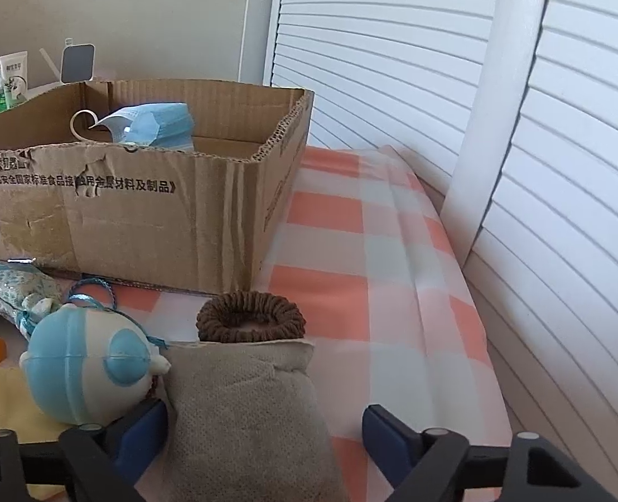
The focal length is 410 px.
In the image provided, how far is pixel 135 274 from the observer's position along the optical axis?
0.205 m

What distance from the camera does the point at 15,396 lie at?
0.123 metres

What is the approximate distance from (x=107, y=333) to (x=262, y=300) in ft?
0.273

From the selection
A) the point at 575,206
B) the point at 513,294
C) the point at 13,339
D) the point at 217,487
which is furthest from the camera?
the point at 513,294

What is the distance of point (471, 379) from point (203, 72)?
981mm

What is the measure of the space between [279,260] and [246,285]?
4.9 centimetres

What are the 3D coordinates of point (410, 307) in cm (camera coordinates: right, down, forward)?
(5.8, 3.1, 23.1)

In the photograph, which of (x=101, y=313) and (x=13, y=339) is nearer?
(x=101, y=313)

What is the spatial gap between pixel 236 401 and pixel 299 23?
2.675 ft

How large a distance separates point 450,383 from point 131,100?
1.306 ft

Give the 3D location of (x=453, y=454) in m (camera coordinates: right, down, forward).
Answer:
(0.033, 0.043, 0.079)

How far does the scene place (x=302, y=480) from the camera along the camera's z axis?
0.119 meters

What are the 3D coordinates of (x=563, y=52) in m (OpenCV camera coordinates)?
(0.182, -0.148, 0.230)

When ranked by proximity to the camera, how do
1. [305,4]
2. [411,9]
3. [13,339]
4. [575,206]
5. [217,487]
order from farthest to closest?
[305,4] > [411,9] > [575,206] > [13,339] > [217,487]

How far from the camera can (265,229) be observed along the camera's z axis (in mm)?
221

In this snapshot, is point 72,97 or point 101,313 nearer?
point 101,313

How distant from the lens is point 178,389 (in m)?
0.137

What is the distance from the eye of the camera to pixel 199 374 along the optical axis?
0.144 m

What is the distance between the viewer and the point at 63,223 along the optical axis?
18.9 centimetres

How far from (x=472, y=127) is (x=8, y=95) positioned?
0.736m

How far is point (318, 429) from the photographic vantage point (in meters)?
0.135

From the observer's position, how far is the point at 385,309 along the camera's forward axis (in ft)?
0.736

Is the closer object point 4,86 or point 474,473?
point 474,473
